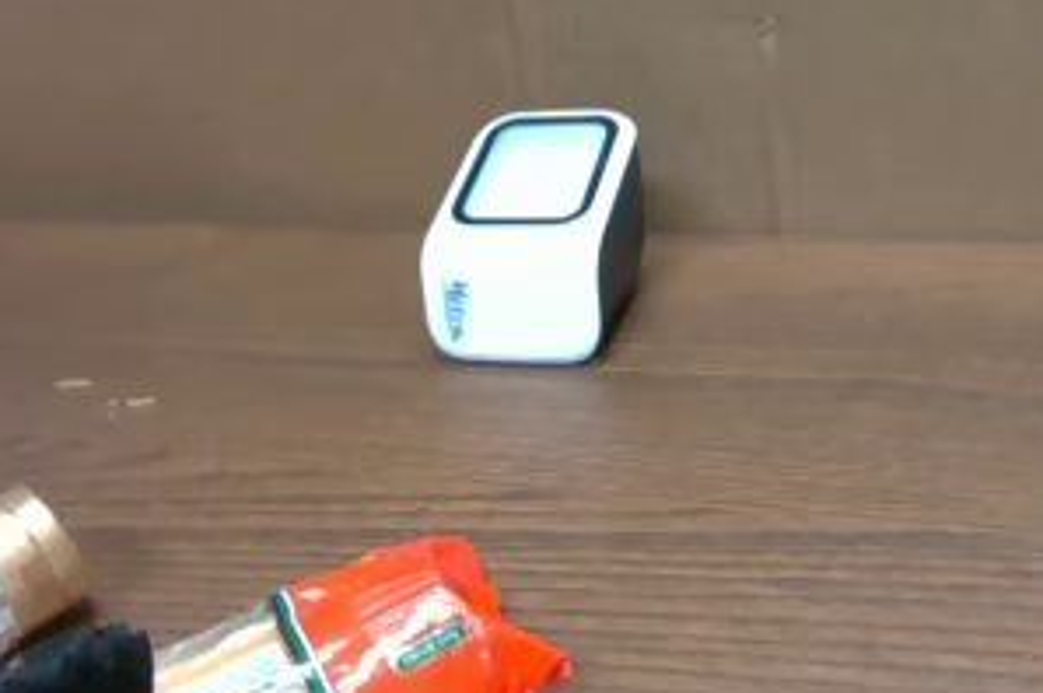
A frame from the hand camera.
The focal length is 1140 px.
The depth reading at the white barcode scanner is five hundred thirty-eight millimetres.
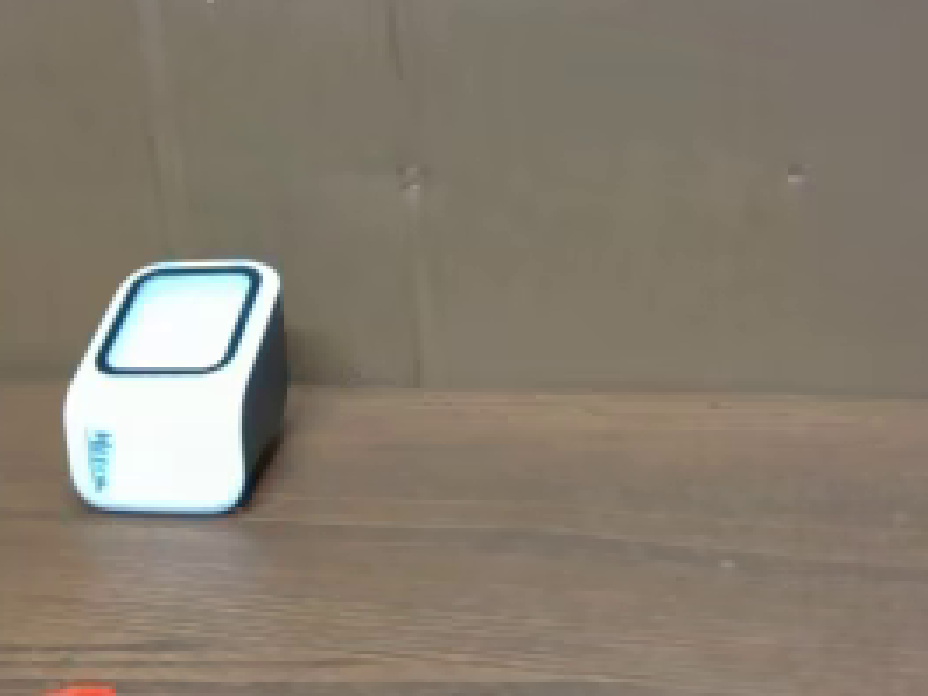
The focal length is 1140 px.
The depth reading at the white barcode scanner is five hundred twenty-six millimetres.
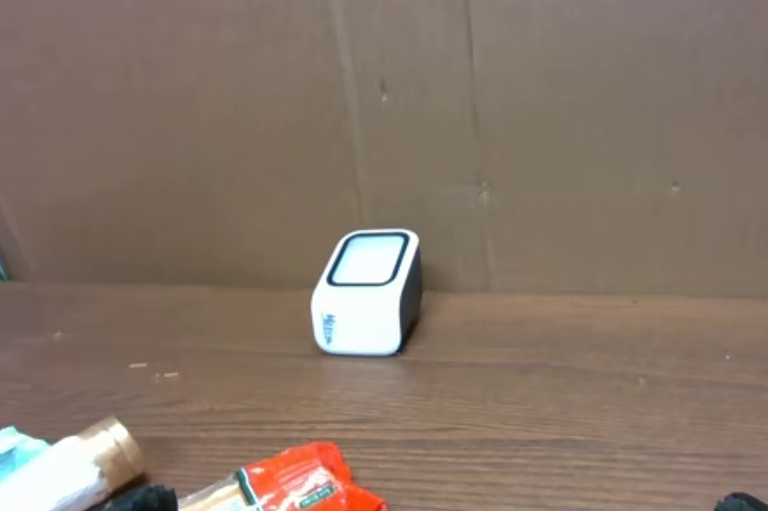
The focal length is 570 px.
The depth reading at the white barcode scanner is five hundred thirty-eight millimetres.
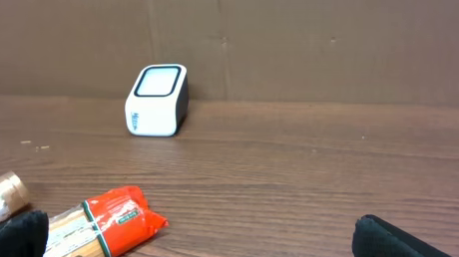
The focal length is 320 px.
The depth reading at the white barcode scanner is five hundred thirty-eight millimetres.
